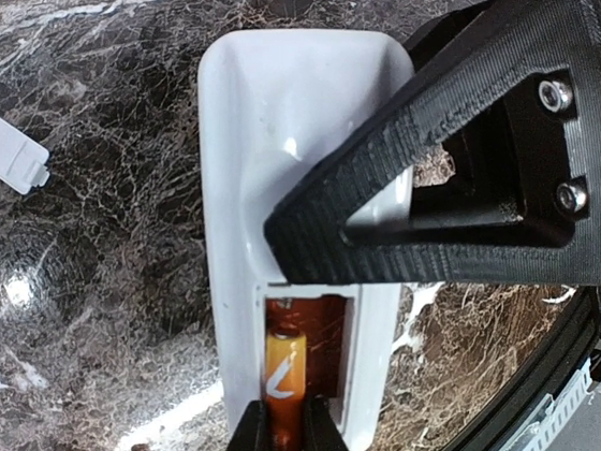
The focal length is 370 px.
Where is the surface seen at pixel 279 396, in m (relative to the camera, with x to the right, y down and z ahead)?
(-0.005, 0.042, 0.084)

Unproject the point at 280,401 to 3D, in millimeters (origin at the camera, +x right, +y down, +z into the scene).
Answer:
(-4, 44, 84)

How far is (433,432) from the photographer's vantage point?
0.209 metres

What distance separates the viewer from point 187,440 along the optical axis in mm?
159

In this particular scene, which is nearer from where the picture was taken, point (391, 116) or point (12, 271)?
point (391, 116)

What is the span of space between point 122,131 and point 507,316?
0.873 ft

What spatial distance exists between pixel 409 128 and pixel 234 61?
1.49 inches

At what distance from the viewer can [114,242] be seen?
0.152 m

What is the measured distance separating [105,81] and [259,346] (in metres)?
0.144

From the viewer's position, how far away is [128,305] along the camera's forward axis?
15.3cm

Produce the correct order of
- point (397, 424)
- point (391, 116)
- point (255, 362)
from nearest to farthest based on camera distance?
point (391, 116)
point (255, 362)
point (397, 424)

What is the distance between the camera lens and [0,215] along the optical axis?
13.2 centimetres

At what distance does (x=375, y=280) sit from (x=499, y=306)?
20.2cm

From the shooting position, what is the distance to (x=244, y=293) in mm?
84

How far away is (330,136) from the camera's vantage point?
0.073 metres

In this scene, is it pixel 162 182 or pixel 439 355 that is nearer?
pixel 162 182

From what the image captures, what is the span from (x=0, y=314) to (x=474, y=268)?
0.191m

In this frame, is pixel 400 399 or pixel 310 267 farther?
pixel 400 399

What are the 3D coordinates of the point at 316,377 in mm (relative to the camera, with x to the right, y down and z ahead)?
(5, 42, 96)

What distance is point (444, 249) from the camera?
71 mm

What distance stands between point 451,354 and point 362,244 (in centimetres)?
18.1

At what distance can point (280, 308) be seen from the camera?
3.50 inches

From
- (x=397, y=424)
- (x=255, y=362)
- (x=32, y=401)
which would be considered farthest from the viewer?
(x=397, y=424)
